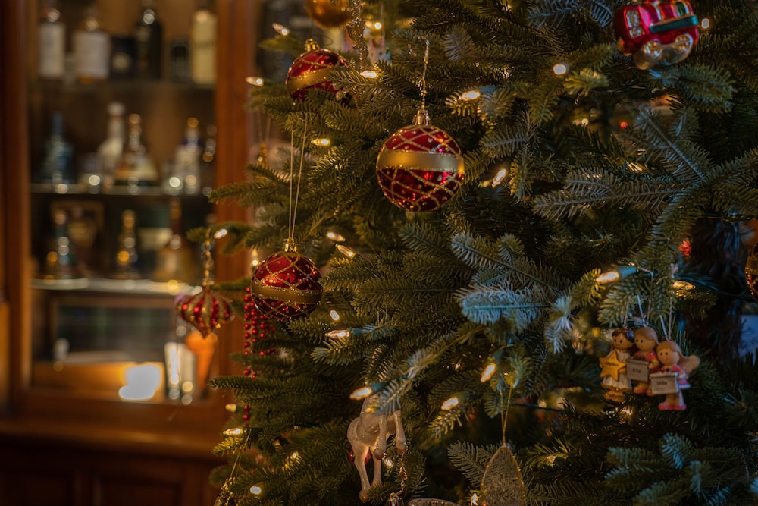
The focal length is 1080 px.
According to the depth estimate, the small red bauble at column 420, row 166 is 33.0 inches from the camera.
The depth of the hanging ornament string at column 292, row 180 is 39.7 inches.
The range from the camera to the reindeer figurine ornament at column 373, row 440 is 36.1 inches.
